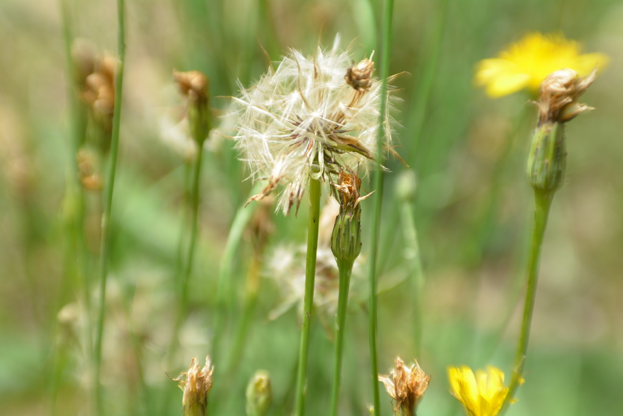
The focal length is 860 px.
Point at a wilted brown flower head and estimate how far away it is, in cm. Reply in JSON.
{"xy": [95, 81], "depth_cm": 19.8}
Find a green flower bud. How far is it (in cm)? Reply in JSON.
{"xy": [347, 219], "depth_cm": 15.0}
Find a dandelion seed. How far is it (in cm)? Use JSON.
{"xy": [308, 122], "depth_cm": 15.6}
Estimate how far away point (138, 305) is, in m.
0.280
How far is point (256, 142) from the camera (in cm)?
16.1
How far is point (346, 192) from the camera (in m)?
0.148
